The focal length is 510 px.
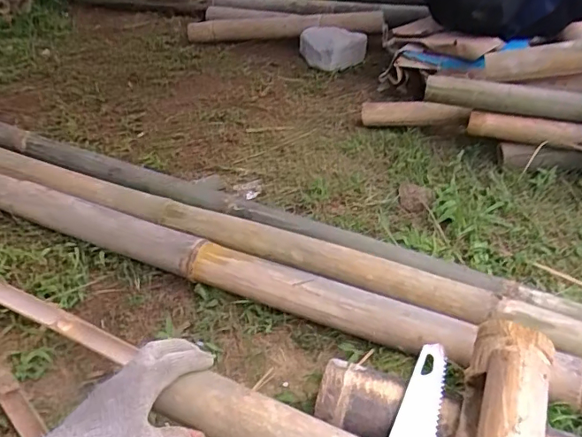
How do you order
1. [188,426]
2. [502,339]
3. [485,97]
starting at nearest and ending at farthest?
[188,426], [502,339], [485,97]

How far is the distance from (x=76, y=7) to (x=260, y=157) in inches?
57.88

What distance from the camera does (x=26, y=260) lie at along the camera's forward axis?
992mm

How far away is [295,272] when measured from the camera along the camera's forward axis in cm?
86.7

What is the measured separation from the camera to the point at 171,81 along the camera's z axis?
1.58 metres

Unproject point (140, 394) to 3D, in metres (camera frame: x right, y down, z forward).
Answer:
(-0.145, 0.170, 0.489)

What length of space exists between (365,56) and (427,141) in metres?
0.55

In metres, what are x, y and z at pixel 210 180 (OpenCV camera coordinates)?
(-0.189, -0.091, 1.200)

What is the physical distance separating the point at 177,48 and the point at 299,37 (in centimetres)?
42.8

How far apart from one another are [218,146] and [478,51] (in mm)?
707

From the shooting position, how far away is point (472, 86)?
3.623ft

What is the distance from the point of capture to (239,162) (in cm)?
123.3

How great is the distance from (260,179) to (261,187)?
41 mm

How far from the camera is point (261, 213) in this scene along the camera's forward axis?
1.02 metres

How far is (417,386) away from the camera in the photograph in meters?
0.66

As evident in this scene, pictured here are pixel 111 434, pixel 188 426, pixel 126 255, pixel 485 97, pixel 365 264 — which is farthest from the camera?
pixel 485 97

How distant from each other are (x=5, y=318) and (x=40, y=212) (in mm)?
224

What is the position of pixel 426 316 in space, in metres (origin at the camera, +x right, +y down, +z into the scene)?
(0.209, 0.151, 0.784)

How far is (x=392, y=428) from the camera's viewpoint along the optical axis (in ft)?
2.06

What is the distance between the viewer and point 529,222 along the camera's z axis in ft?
3.37

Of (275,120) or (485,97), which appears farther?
(275,120)

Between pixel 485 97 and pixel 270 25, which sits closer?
pixel 485 97

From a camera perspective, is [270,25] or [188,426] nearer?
[188,426]
